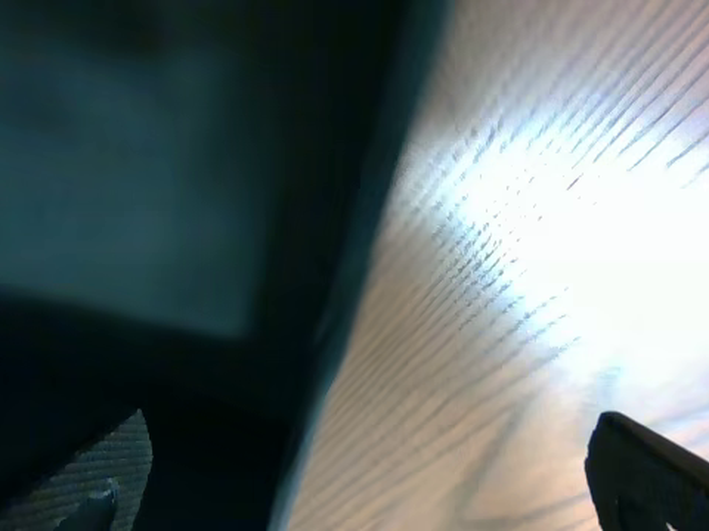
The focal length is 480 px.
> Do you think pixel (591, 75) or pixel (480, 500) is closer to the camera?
pixel (591, 75)
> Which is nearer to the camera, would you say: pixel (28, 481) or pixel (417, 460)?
pixel (28, 481)
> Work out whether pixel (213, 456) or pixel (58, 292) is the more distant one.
pixel (213, 456)
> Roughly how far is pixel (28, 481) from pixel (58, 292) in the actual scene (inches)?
5.5 inches
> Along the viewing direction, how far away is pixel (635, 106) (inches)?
5.2 inches
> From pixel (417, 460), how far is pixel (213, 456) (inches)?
3.7 inches
